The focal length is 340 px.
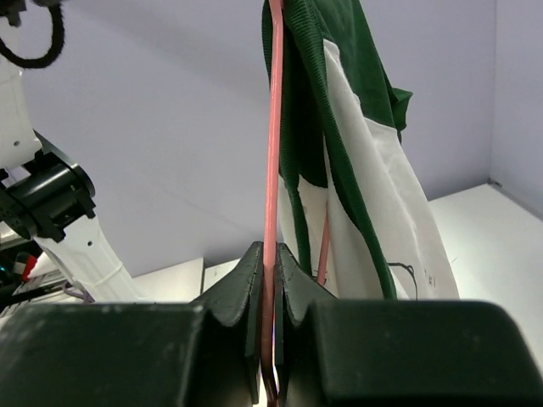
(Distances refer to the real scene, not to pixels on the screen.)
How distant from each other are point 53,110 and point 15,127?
353mm

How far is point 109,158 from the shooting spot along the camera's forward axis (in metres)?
0.69

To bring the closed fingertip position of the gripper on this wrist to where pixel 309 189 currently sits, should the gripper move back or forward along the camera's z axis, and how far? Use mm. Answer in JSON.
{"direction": "forward", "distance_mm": 34}

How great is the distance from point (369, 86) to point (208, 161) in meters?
0.53

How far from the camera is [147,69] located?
61.1cm

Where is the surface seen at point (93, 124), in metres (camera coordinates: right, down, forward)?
(-0.343, -0.153, 0.652)

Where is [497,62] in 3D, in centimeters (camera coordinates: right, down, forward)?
(46.2, -28.2, 66.6)

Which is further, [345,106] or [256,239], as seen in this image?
[256,239]

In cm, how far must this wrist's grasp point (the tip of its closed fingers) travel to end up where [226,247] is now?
70.1

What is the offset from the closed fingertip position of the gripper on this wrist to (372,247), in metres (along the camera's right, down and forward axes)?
(0.052, 0.002, 0.018)

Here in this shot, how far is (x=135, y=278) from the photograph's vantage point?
850mm

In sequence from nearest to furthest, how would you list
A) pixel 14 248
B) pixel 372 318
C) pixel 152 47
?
pixel 372 318, pixel 152 47, pixel 14 248

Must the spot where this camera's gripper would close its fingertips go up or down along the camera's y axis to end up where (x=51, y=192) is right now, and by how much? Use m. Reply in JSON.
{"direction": "up", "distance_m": 0.031}

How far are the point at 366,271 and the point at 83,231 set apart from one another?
1.234 feet

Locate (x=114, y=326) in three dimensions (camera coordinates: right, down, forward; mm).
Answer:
(-15, 12, 32)

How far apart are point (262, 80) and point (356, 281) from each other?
54.5cm

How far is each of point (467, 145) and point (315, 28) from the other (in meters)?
0.77

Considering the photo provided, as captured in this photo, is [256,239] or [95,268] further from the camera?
[256,239]

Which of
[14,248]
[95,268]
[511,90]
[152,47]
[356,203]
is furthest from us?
[14,248]

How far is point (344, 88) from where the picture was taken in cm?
17.0

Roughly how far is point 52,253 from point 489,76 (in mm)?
845

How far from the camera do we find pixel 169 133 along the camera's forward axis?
676mm

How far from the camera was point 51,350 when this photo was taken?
31mm

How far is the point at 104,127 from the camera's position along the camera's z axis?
658 mm

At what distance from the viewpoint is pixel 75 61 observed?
23.33 inches

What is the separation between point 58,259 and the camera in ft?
1.38

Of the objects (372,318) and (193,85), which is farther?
(193,85)
